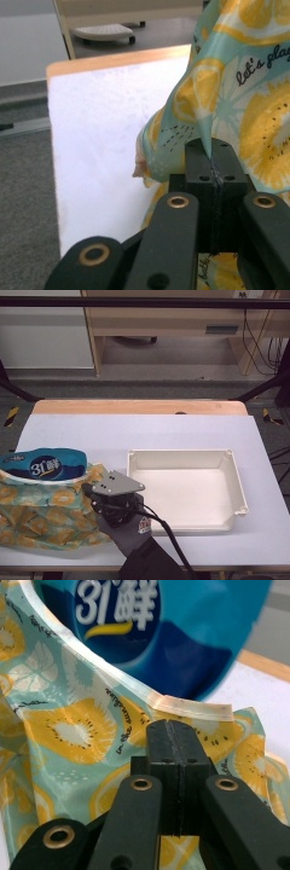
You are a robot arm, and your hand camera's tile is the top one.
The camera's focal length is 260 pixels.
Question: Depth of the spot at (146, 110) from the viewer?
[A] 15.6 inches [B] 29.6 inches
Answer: [A]

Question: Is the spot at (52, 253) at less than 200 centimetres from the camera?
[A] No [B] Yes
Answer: [B]

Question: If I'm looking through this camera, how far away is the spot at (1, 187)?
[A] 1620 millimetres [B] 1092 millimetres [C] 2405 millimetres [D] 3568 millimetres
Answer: [B]

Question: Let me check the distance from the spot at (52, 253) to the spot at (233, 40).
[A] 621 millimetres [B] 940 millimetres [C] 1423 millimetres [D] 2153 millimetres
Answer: [B]

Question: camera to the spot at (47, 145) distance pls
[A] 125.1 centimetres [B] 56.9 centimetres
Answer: [A]

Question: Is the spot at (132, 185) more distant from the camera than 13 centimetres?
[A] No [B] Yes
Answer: [B]

